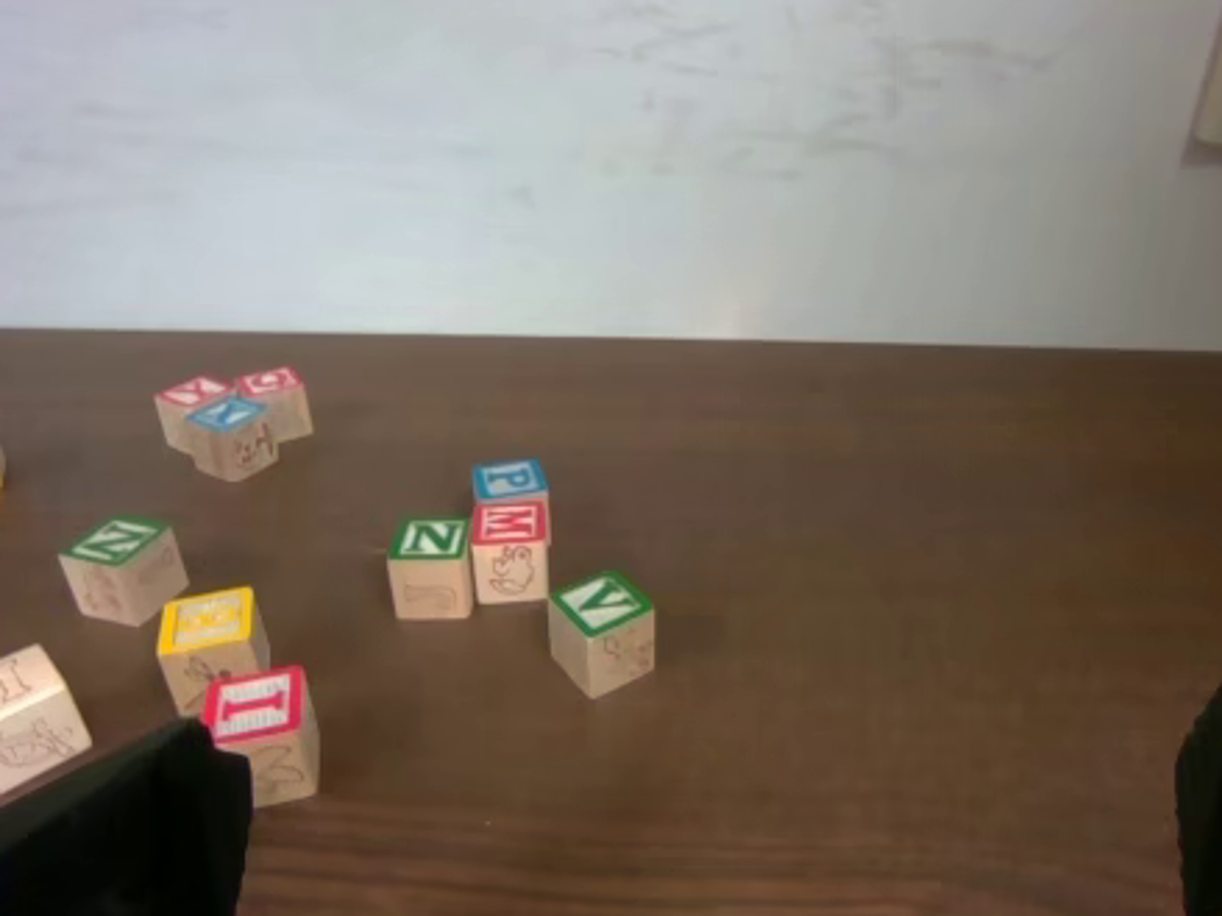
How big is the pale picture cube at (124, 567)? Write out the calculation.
Actual size ≈ 4.4 cm
Edges: (105, 521), (146, 618)
Size in pixels = √((146 − 105)² + (618 − 521)²) = 105 px
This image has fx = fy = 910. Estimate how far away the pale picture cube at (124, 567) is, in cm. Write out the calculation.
Distance from the camera = focal length × actual size ÷ size in pixels = 910 × 4.4 ÷ 105 = 38.1 cm
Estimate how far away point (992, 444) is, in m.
0.514
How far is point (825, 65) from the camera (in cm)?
54.5
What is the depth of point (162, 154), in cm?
56.6
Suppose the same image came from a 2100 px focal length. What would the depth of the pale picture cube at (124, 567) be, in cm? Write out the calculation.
Distance from the camera = focal length × actual size ÷ size in pixels = 2100 × 4.4 ÷ 105 = 88.0 cm
